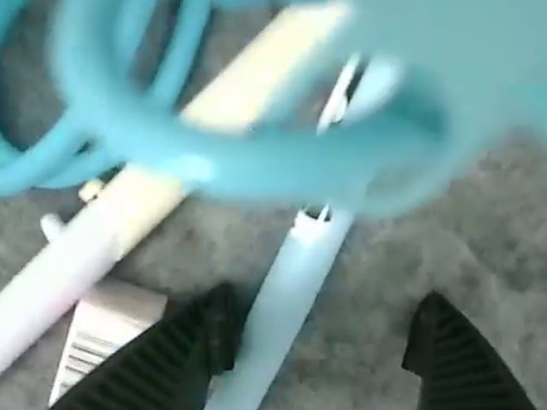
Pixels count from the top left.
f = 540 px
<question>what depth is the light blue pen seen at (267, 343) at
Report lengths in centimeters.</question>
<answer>It's roughly 11.9 cm from the lens.</answer>
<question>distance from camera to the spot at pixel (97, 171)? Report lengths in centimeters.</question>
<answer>10.5 cm.</answer>
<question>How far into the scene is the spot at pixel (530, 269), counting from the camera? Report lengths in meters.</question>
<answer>Looks like 0.117 m.</answer>
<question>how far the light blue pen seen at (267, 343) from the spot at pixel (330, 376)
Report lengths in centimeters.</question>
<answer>They're about 1.7 cm apart.</answer>
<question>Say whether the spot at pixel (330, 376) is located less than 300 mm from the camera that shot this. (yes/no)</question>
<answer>yes</answer>
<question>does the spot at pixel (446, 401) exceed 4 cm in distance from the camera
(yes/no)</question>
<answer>yes</answer>
